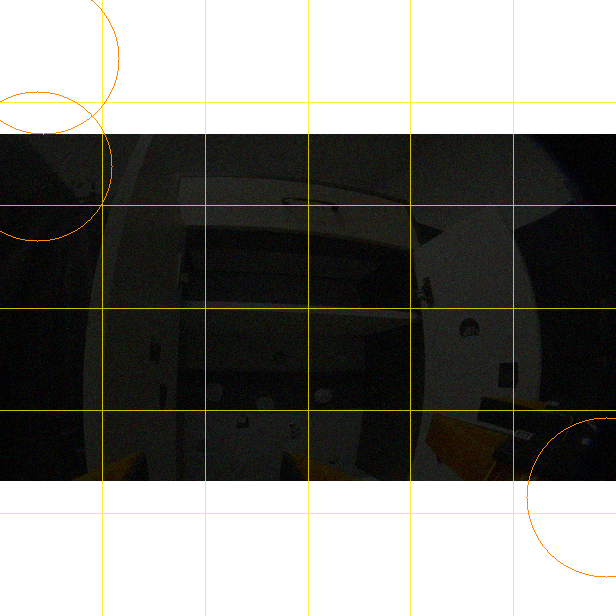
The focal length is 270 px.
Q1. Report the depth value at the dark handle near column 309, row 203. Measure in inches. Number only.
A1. 22.1

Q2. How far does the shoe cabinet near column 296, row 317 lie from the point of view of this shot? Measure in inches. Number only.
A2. 20.3

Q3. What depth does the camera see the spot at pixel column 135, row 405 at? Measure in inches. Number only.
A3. 7.1

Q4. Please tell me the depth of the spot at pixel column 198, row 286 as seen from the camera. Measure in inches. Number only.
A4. 27.5

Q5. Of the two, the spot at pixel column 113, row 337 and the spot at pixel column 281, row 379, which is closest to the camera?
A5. spot at pixel column 113, row 337

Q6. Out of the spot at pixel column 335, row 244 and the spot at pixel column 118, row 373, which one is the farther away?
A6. spot at pixel column 335, row 244

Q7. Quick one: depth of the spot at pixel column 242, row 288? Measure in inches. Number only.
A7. 29.3

